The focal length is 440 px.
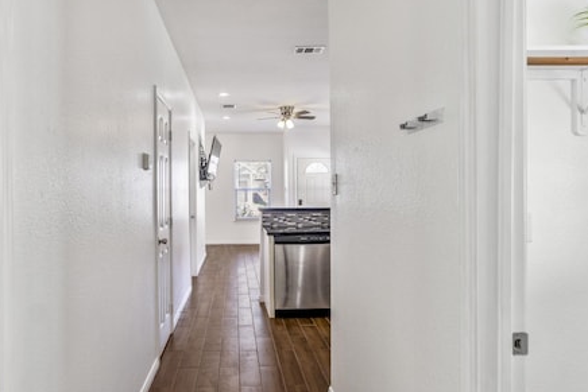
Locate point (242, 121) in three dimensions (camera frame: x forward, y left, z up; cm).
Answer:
(875, 107, 150)

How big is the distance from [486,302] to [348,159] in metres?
1.30

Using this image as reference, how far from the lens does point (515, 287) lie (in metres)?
1.15

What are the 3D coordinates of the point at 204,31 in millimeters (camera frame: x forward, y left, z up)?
(3779, 799, 1456)

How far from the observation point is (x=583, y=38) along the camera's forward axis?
1.94 metres

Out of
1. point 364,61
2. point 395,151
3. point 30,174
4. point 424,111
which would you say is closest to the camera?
point 30,174

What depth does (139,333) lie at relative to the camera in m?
2.55

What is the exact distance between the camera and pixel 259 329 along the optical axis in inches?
162

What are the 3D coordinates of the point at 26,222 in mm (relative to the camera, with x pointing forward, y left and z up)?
(1157, 755, -76)

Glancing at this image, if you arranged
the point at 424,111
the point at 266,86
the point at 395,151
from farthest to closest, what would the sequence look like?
the point at 266,86 → the point at 395,151 → the point at 424,111

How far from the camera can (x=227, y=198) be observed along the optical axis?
10.1 m

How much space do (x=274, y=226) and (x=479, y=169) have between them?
395 centimetres

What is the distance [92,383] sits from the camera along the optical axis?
1724 millimetres

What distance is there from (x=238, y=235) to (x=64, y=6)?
29.1ft

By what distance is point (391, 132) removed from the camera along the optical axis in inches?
67.7

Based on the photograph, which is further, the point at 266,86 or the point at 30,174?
the point at 266,86

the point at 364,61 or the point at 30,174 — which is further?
the point at 364,61

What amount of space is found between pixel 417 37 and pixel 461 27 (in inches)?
12.0

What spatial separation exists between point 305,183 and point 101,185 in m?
8.11

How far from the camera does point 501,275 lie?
1.14m

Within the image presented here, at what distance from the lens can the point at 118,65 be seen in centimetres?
212

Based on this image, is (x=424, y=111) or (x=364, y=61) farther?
(x=364, y=61)

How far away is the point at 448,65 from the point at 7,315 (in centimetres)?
135
